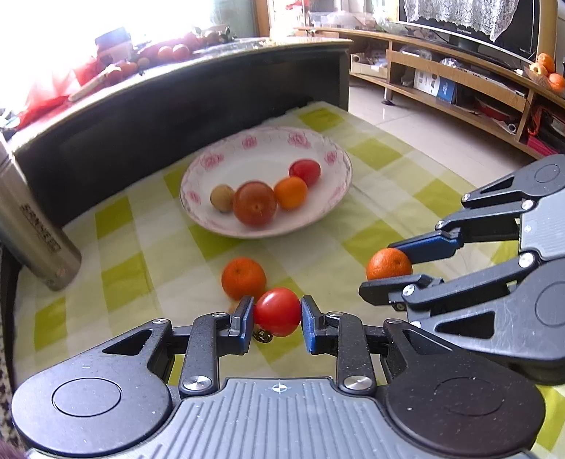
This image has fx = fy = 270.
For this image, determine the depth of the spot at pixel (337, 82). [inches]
Roughly 17.6 in from the viewpoint.
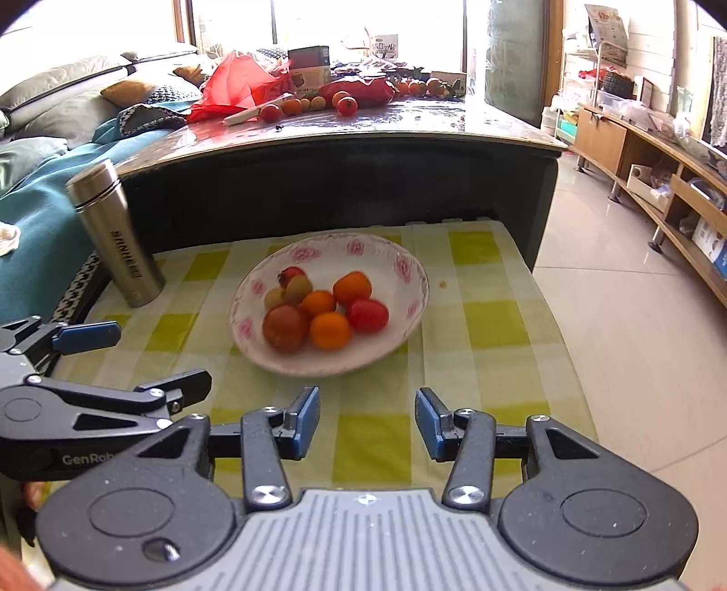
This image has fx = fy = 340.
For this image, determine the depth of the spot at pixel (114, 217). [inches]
Roughly 11.3 in from the viewpoint.
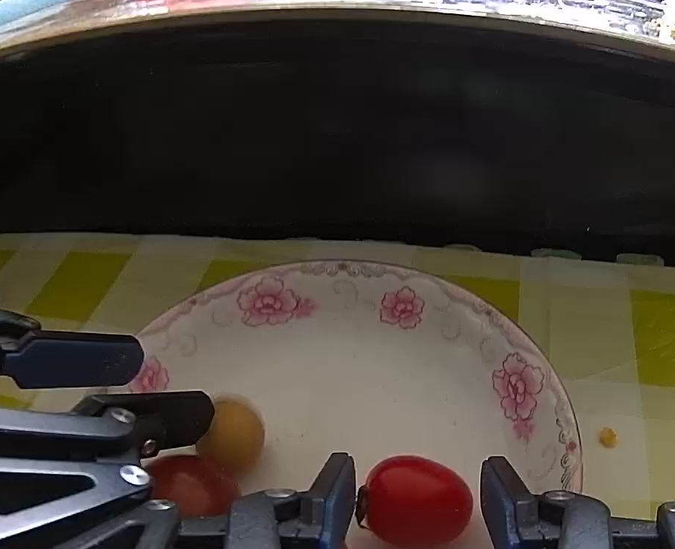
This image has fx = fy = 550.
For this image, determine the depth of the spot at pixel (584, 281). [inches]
Roughly 10.0 in from the viewpoint.
